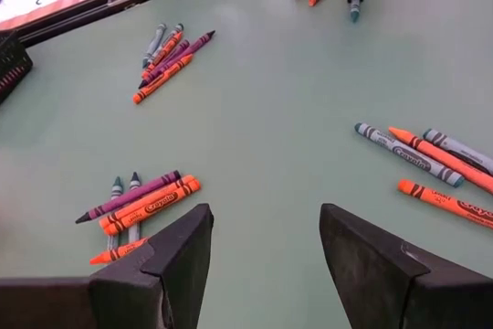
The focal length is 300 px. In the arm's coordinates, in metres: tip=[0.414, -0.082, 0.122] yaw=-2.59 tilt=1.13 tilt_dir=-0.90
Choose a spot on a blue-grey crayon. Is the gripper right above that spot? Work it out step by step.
Blue-grey crayon: at (441, 172)
Where the gripper would land: (298, 311)
Error right in the image ≈ 0.112 m
Error up in the image ≈ 0.078 m
Image right, in the arm's axes = (cos(yaw), sin(yaw)) = (cos(-2.59), sin(-2.59)) = (-0.852, -0.524)
Image up, in the arm's axes = (-sin(yaw), cos(yaw)) = (0.524, -0.852)
Move = error right * image right + error up * image up = 0.112 * (-0.852, -0.524) + 0.078 * (0.524, -0.852) = (-0.055, -0.125) m
New position = tip + move = (0.414, -0.082) + (-0.055, -0.125) = (0.359, -0.207) m
Distance to move = sqrt((-0.055)^2 + (-0.125)^2) = 0.137 m
Lined up (within 0.02 m)? 0.137 >= 0.02, so no
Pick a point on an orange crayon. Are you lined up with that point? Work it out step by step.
Orange crayon: at (484, 181)
Where the gripper would land: (298, 311)
Error right in the image ≈ 0.133 m
Error up in the image ≈ 0.065 m
Image right, in the arm's axes = (cos(yaw), sin(yaw)) = (cos(-2.59), sin(-2.59)) = (-0.852, -0.524)
Image up, in the arm's axes = (-sin(yaw), cos(yaw)) = (0.524, -0.852)
Move = error right * image right + error up * image up = 0.133 * (-0.852, -0.524) + 0.065 * (0.524, -0.852) = (-0.079, -0.125) m
New position = tip + move = (0.414, -0.082) + (-0.079, -0.125) = (0.335, -0.207) m
Distance to move = sqrt((-0.079)^2 + (-0.125)^2) = 0.148 m
Lined up (within 0.02 m)? 0.148 >= 0.02, so no
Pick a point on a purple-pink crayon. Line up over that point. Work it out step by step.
Purple-pink crayon: at (167, 178)
Where the gripper would land: (298, 311)
Error right in the image ≈ -0.097 m
Error up in the image ≈ 0.113 m
Image right, in the arm's axes = (cos(yaw), sin(yaw)) = (cos(-2.59), sin(-2.59)) = (-0.852, -0.524)
Image up, in the arm's axes = (-sin(yaw), cos(yaw)) = (0.524, -0.852)
Move = error right * image right + error up * image up = -0.097 * (-0.852, -0.524) + 0.113 * (0.524, -0.852) = (0.142, -0.045) m
New position = tip + move = (0.414, -0.082) + (0.142, -0.045) = (0.556, -0.127) m
Distance to move = sqrt(0.142^2 + (-0.045)^2) = 0.149 m
Lined up before moving (within 0.02 m)? 0.149 >= 0.02, so no
